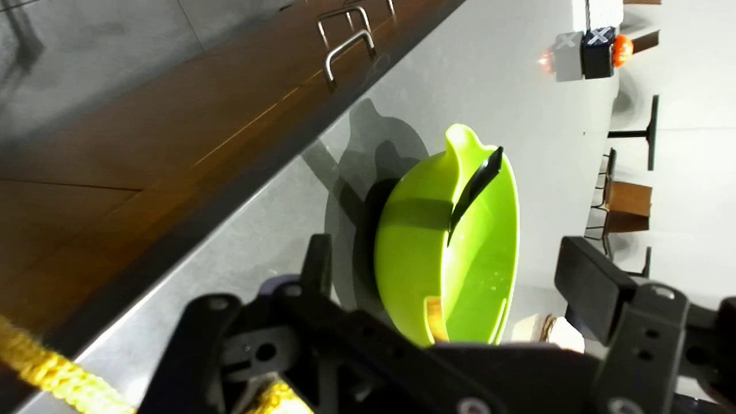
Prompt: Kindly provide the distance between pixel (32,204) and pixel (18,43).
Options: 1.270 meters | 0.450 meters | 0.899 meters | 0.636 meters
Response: 0.636 meters

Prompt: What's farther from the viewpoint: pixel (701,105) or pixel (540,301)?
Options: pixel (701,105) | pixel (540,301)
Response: pixel (701,105)

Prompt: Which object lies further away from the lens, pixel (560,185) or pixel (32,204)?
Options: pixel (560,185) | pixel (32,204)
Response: pixel (560,185)

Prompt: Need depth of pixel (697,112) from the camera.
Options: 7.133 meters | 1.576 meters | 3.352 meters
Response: 3.352 meters

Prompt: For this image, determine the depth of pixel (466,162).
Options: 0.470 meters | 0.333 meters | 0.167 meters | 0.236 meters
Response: 0.333 meters

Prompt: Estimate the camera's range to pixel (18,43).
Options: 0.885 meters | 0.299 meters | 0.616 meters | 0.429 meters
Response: 0.885 meters

